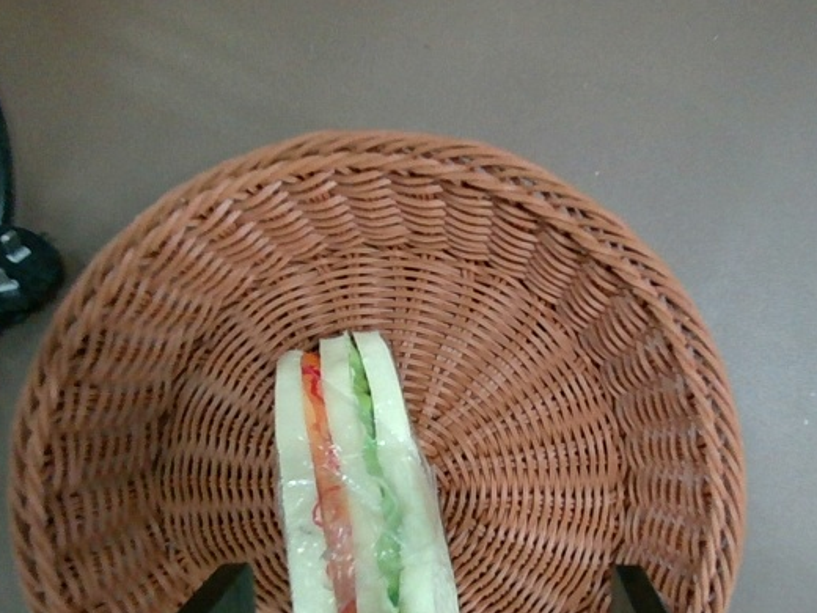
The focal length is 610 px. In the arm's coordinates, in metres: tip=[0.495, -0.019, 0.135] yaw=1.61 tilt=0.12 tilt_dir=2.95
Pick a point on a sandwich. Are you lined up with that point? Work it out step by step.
Sandwich: at (360, 539)
Where the gripper would land: (444, 523)
Offset right in the image: about -0.026 m
Offset up in the image: about 0.000 m
Image right, in the arm's axes = (cos(yaw), sin(yaw)) = (cos(1.61), sin(1.61)) = (-0.039, 0.999)
Image up, in the arm's axes = (-sin(yaw), cos(yaw)) = (-0.999, -0.039)
Move = offset right * image right + offset up * image up = -0.026 * (-0.039, 0.999) + 0.000 * (-0.999, -0.039) = (0.001, -0.026) m
Goal = tip + move = (0.495, -0.019) + (0.001, -0.026) = (0.496, -0.045) m
Distance to move = sqrt(0.001^2 + (-0.026)^2) = 0.026 m
Lined up (within 0.02 m)? 0.026 >= 0.02, so no
